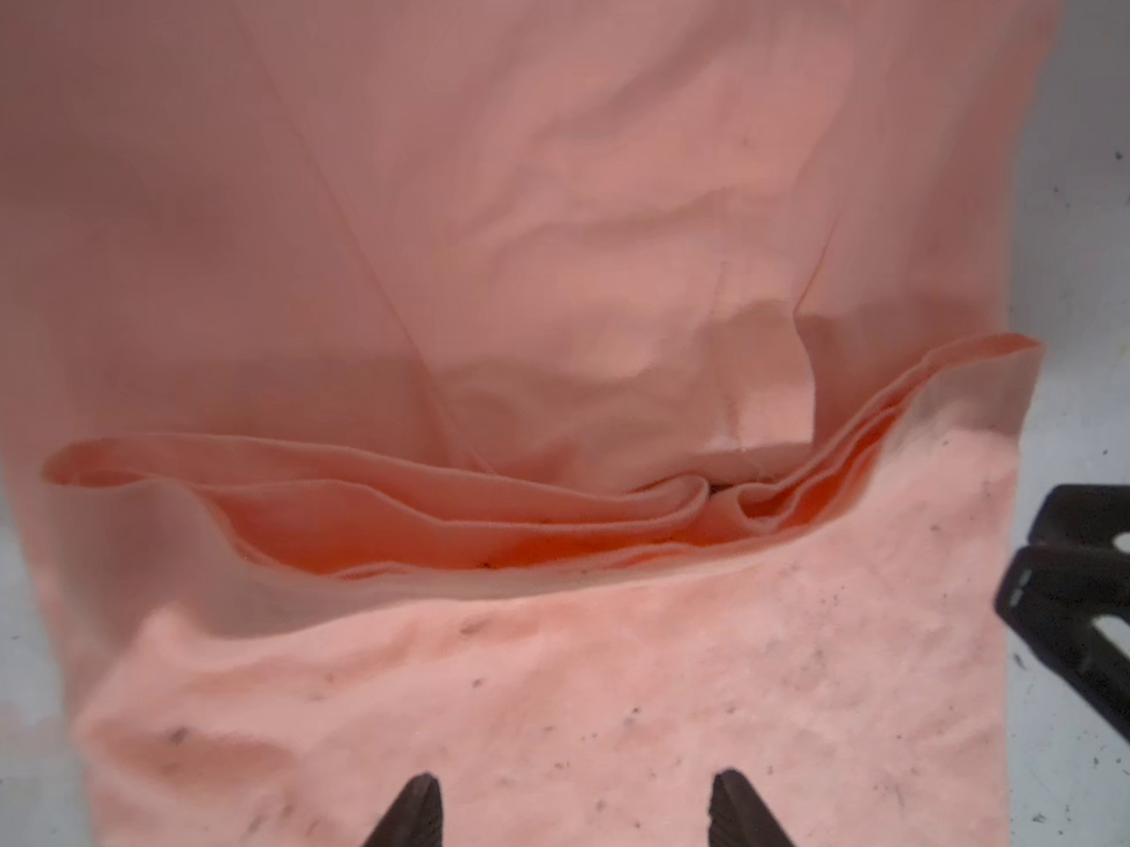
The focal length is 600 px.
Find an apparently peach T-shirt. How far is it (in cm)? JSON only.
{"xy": [479, 292], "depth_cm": 14.0}
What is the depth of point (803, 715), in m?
0.187
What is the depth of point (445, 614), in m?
0.145
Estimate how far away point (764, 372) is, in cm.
14.1
